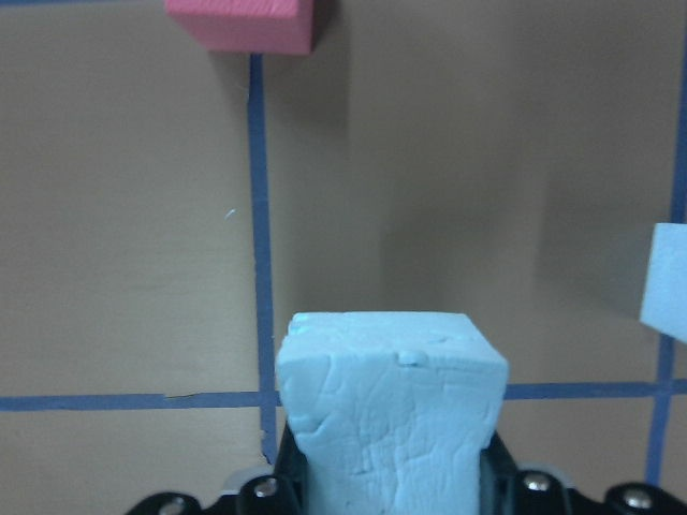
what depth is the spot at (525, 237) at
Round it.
29 centimetres
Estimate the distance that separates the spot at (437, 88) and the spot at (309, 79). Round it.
7 centimetres
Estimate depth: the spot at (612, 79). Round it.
28 centimetres
